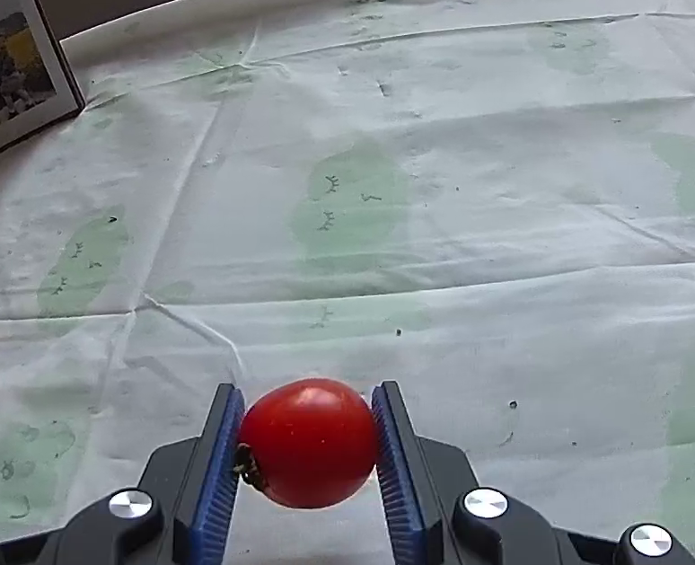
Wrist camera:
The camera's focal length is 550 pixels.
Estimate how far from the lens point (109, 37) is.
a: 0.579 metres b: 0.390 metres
b

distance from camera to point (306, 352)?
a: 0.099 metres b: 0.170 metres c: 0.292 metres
b

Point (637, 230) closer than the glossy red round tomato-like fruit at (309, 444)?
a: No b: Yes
a

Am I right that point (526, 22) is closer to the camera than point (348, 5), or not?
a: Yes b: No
a

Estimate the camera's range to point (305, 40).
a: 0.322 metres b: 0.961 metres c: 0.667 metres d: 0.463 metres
a

